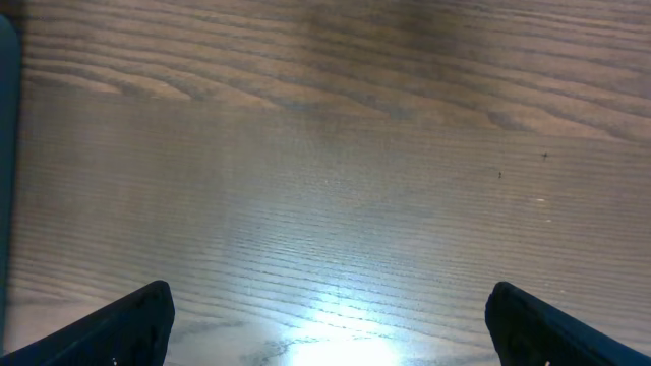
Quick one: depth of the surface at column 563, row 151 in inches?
Its depth is about 10.2 in.
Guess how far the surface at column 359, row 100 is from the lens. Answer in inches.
Roughly 10.4 in.
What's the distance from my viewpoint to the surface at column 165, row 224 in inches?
That's 10.9 in.
